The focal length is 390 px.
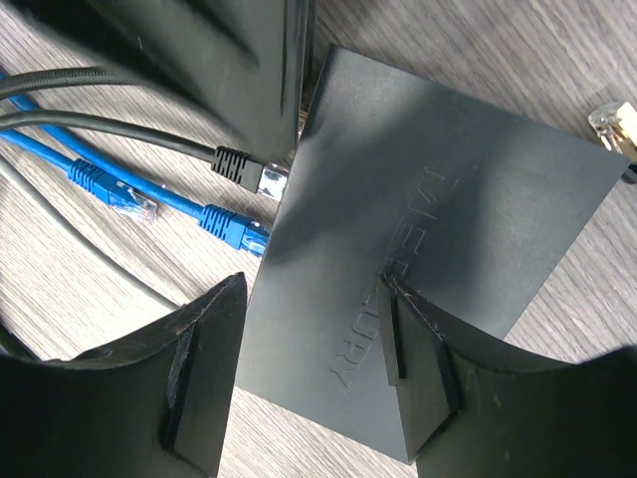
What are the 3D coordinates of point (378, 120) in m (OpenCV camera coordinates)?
(0.019, -0.039, 0.128)

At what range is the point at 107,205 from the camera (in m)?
0.199

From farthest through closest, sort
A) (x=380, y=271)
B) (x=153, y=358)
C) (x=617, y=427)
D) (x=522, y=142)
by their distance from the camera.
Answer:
(x=380, y=271), (x=522, y=142), (x=153, y=358), (x=617, y=427)

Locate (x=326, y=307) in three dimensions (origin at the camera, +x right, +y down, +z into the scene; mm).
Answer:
(3, 28, 161)

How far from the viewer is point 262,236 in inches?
6.52

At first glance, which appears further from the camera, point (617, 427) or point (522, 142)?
point (522, 142)

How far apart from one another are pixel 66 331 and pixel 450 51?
26.4 cm

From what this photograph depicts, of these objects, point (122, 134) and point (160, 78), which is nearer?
point (160, 78)

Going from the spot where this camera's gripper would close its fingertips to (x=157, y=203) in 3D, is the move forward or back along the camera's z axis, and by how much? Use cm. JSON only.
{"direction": "forward", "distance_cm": 4.2}

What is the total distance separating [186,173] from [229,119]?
76 mm

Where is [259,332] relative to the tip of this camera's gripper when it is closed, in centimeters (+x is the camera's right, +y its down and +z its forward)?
(-2.4, 2.4, 2.5)

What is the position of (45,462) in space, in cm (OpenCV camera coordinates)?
(-3.4, 2.7, 4.7)

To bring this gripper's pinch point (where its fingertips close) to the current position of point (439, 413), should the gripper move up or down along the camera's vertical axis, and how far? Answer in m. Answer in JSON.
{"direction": "down", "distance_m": 0.018}

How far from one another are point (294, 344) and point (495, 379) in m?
0.125

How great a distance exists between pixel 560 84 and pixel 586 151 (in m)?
0.032

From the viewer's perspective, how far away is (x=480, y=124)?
0.399 feet

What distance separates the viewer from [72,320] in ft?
0.782

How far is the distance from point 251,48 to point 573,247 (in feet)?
0.461

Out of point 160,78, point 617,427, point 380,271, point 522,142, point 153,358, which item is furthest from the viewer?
point 380,271

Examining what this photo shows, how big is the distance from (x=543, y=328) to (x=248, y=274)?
0.138 m

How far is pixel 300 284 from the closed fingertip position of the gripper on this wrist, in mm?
12

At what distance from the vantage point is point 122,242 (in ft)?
0.674

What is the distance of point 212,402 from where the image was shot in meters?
0.104

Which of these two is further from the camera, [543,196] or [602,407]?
[543,196]

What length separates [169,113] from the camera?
0.171 m

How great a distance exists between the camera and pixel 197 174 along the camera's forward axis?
7.08 inches

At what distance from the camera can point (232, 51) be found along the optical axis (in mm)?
96
